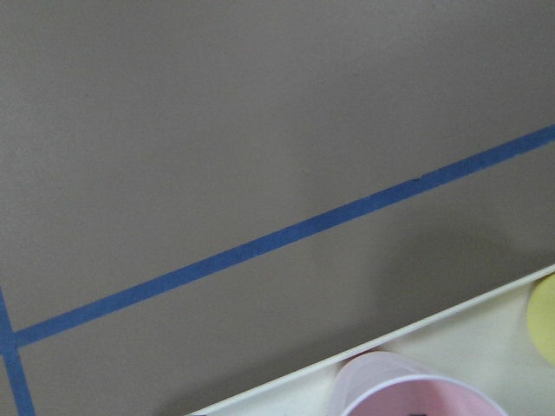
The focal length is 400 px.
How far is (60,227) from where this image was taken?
25.2 cm

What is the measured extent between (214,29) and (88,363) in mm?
223

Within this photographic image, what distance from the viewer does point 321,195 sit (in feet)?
0.81

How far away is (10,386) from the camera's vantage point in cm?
24.1

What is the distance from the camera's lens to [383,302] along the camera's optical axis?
0.23 m

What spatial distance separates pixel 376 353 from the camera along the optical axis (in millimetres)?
228

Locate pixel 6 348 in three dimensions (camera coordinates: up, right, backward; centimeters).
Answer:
(-8.4, -16.5, -24.4)

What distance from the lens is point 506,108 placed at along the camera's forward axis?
247mm

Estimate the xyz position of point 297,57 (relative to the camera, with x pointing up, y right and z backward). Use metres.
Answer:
(0.098, 0.012, -0.258)

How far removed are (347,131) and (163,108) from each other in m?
0.12

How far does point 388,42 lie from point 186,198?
0.531 feet

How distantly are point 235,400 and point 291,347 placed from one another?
4.4 centimetres

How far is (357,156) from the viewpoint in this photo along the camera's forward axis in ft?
0.81

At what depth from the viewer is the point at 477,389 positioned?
8.53 inches

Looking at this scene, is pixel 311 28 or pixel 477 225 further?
pixel 311 28

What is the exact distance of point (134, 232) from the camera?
9.80 inches

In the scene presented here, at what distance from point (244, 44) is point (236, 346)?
0.619 ft

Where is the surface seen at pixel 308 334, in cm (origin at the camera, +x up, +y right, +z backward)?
(-7.2, 1.8, -23.6)

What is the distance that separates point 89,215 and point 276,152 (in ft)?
0.40

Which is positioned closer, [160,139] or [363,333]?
[363,333]
